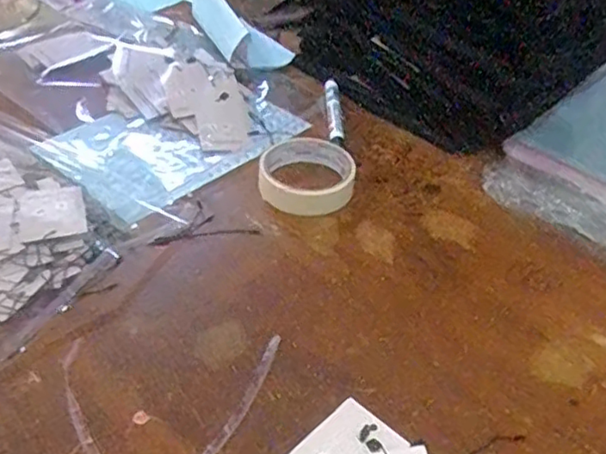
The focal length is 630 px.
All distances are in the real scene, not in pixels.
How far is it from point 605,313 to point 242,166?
0.340 m

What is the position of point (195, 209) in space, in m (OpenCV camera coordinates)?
(-0.093, -0.015, 0.550)

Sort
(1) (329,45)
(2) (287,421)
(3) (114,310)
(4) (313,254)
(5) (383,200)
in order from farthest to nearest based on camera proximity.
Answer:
1. (1) (329,45)
2. (5) (383,200)
3. (4) (313,254)
4. (3) (114,310)
5. (2) (287,421)

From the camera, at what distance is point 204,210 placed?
1.812ft

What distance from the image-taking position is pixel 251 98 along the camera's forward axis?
0.686 m

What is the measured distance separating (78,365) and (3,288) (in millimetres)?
88

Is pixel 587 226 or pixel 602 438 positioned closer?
pixel 602 438

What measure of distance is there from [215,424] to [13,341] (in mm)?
155

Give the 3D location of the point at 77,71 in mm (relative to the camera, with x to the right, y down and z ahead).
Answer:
(-256, -177, 718)

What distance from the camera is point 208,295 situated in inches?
19.15

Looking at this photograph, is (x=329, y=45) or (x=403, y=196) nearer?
(x=403, y=196)

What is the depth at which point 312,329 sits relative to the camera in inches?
18.37

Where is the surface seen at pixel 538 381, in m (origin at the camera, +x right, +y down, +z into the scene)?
(0.165, 0.108, 0.443)

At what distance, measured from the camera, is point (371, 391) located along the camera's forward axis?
0.432 metres

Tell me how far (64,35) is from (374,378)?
0.565m

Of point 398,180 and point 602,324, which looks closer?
point 602,324

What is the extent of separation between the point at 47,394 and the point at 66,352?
0.033 metres

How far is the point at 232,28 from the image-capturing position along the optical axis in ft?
2.563

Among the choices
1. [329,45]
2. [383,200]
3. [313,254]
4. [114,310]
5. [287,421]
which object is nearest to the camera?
[287,421]

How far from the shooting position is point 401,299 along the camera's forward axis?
49.4 cm

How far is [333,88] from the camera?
70.6 centimetres

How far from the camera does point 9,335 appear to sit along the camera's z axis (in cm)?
43.8

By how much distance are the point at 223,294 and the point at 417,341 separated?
0.152 meters
